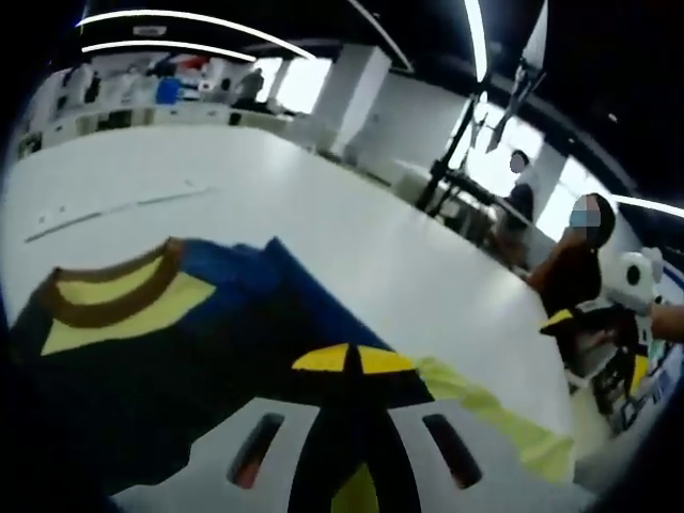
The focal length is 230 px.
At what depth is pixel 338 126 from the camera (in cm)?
359.5

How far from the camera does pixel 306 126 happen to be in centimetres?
221.6

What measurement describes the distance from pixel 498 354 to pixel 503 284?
0.238m

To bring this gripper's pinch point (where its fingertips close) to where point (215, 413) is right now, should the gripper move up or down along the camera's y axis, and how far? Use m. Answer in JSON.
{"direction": "down", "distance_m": 0.027}

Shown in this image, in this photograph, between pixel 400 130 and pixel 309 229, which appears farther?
pixel 400 130

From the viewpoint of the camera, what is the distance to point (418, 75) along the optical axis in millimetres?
3486

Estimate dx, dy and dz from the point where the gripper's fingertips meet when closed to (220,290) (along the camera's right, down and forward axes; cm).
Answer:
(-8.7, -2.5, 1.2)

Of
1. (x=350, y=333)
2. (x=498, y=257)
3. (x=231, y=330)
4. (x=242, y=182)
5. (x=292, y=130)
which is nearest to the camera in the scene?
(x=231, y=330)

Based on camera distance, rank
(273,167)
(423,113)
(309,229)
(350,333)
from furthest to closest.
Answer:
(423,113), (273,167), (309,229), (350,333)

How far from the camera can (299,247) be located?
0.746ft

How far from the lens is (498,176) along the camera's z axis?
10.630 feet

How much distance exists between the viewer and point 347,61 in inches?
123.40

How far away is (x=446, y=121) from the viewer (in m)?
3.609

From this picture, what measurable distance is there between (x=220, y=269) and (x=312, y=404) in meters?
0.127

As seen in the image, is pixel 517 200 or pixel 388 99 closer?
pixel 517 200

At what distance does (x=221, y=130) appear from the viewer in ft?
1.969

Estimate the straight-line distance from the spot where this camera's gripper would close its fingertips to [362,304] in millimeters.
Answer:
68

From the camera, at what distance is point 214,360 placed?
0.317ft

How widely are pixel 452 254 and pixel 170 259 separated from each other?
0.415 m

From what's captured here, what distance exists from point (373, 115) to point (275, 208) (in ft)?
15.742

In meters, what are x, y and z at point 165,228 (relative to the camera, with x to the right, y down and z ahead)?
(-0.177, -0.023, 0.163)

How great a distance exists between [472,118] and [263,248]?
0.815 metres

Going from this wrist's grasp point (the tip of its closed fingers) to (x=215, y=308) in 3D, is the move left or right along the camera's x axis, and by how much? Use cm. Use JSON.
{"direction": "left", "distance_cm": 8.4}

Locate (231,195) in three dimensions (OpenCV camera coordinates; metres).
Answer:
(-0.158, -0.076, 0.265)

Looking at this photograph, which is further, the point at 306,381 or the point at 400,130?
the point at 400,130

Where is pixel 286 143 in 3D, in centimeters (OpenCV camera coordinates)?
(-22.5, -38.4, 71.7)

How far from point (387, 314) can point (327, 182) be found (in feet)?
1.166
